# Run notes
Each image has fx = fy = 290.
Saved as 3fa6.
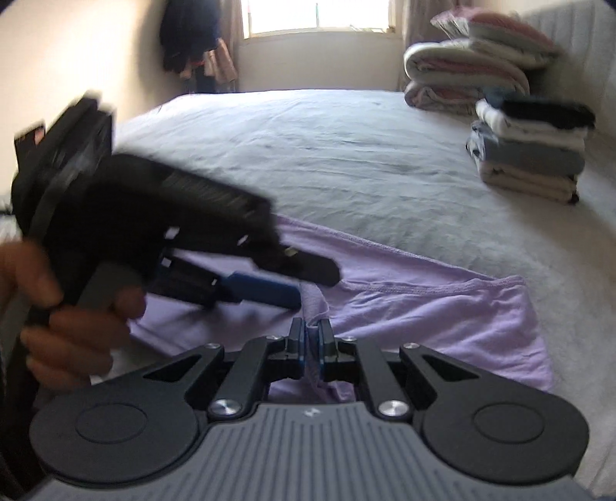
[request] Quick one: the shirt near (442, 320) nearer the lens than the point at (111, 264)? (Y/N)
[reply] N
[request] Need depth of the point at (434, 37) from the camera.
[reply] 1680 millimeters
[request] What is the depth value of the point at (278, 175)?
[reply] 400 millimeters
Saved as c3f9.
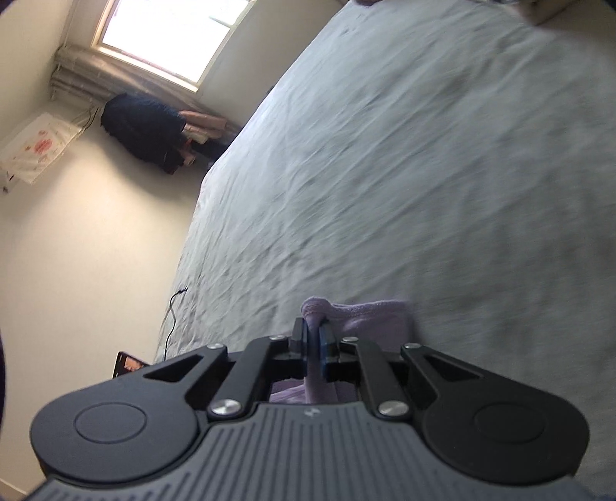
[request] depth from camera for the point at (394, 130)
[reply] 303 millimeters
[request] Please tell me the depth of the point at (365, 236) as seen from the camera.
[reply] 276 millimeters
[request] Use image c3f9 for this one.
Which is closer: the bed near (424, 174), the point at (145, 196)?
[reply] The bed near (424, 174)
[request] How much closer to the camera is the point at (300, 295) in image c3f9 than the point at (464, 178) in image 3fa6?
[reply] 59 millimeters
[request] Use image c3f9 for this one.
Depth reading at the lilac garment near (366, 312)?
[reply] 161 millimeters
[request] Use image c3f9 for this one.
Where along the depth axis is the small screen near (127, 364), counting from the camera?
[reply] 428 millimeters
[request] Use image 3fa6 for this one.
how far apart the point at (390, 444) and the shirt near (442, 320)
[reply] 149 millimeters
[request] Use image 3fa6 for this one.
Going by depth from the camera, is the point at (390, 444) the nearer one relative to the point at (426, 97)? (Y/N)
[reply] Y
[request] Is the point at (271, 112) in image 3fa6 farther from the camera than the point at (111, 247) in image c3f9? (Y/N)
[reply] N
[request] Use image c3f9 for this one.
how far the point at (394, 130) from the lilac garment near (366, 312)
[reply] 238 millimeters
